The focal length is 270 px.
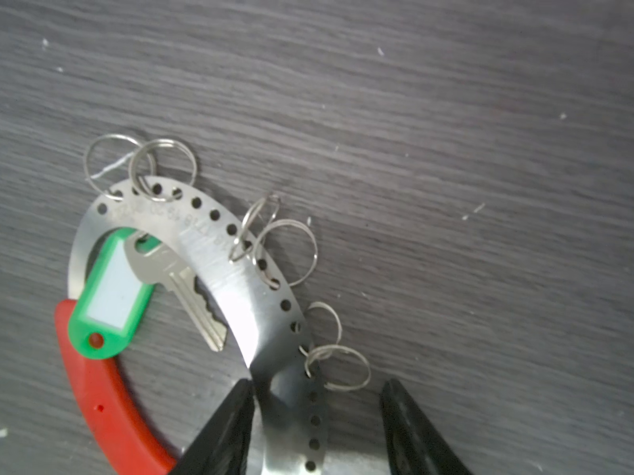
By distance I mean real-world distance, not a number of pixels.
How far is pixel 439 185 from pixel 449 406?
7.4cm

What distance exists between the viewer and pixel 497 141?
0.308 feet

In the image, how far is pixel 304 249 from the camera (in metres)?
0.101

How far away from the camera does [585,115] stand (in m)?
0.091

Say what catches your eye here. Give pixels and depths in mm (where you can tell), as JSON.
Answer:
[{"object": "red sleeve", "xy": [99, 402], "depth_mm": 103}, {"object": "green-headed key", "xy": [113, 295], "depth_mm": 101}, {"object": "keyring", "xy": [236, 255]}]

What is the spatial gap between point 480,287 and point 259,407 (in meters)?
0.090

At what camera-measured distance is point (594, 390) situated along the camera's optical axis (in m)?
0.090

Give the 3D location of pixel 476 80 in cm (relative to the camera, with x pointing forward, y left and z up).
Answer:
(9.5, -5.7, 5.2)

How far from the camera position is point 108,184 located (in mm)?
109

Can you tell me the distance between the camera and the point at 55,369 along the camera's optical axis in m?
0.110

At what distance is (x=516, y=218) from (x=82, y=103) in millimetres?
173

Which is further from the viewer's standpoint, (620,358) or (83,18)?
(83,18)

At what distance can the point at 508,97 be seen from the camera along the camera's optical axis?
9.4cm

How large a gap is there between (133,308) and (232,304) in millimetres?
39

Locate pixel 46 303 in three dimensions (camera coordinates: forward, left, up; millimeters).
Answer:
(111, 113, -26)

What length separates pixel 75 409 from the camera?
10.9 centimetres

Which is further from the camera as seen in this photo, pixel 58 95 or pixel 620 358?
pixel 58 95
